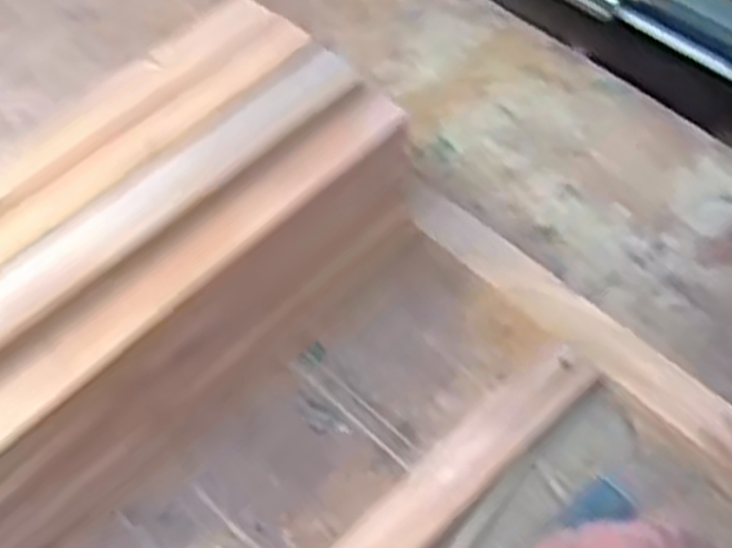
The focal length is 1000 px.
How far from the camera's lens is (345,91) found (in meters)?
0.722

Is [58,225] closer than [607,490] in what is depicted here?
Yes

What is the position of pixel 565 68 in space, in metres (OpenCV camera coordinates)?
(0.184, -0.191, 0.948)

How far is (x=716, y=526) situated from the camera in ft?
2.322

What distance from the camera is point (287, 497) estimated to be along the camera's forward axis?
699 mm

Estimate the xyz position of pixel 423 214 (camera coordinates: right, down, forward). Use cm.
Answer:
(4.6, -4.9, 82.0)

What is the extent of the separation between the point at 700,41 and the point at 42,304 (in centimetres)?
68.6

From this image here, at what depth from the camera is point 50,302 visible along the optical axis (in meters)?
0.638

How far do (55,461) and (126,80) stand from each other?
27.3 cm

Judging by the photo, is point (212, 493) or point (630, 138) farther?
point (630, 138)

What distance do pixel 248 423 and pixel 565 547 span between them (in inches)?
9.36

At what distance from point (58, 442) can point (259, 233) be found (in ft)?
0.653

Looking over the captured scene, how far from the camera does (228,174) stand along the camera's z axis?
2.274 feet

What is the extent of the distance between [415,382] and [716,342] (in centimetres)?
22.8

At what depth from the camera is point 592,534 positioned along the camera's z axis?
601 millimetres

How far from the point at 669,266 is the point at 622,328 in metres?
0.092

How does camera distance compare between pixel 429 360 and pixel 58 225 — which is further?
pixel 429 360

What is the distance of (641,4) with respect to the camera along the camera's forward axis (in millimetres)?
1010

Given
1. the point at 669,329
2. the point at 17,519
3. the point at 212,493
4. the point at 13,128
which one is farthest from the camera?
the point at 13,128

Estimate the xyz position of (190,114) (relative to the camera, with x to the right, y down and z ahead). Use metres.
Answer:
(-0.120, -0.109, 0.682)

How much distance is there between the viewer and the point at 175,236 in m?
0.680

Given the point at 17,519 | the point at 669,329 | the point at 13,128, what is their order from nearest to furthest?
the point at 17,519 → the point at 669,329 → the point at 13,128

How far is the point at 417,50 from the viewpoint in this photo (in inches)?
38.14
